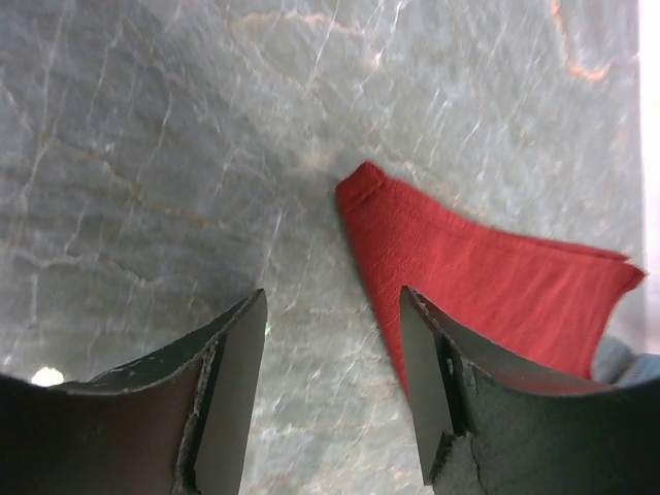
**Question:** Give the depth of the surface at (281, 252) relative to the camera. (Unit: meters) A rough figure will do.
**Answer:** About 0.15 meters.

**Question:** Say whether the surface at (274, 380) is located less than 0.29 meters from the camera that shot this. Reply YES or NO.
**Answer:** YES

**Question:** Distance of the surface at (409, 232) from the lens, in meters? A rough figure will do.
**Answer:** About 0.19 meters from the camera.

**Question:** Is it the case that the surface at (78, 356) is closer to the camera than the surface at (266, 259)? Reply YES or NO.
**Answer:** YES

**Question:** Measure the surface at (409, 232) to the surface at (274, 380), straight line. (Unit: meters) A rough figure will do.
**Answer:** It's about 0.09 meters.

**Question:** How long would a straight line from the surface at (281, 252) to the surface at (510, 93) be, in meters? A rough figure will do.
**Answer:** Best guess: 0.17 meters.

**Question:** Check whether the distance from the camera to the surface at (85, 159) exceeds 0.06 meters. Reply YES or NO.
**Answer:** YES

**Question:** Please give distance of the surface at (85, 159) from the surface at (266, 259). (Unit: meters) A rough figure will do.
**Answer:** Approximately 0.07 meters.

